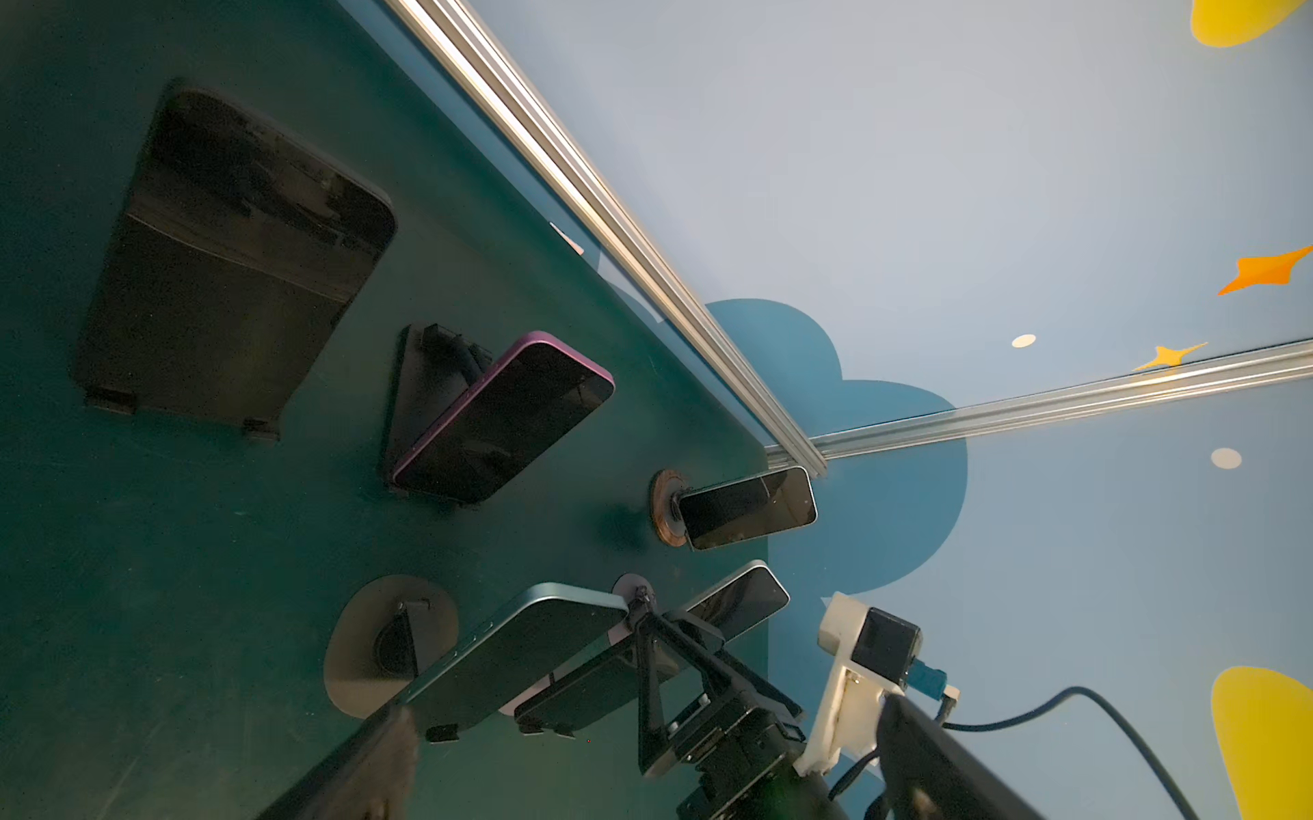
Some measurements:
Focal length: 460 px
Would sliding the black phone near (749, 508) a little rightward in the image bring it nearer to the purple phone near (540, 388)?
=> no
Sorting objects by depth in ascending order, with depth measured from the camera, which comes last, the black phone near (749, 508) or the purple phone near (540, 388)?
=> the black phone
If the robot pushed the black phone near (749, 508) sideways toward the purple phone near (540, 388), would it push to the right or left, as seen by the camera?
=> left
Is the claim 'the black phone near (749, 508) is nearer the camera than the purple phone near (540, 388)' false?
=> yes
